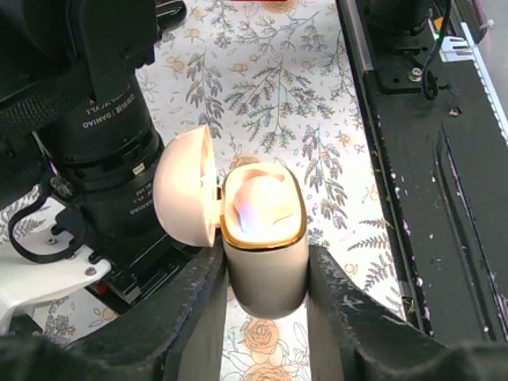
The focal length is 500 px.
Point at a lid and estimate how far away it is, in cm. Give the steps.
Position in the image: (186, 188)
Edges: (153, 189), (217, 185)
Size in pixels = sqrt((217 - 153)^2 + (189 - 185)^2) = 64 px
Actual size ≈ 1.6 cm
Depth = focal length * actual size / size in pixels = 500 * 1.6 / 64 = 12.5 cm
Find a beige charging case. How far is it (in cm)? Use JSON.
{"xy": [264, 259], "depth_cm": 12.2}
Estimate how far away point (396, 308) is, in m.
0.396
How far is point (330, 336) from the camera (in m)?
0.080
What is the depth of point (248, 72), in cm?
50.3
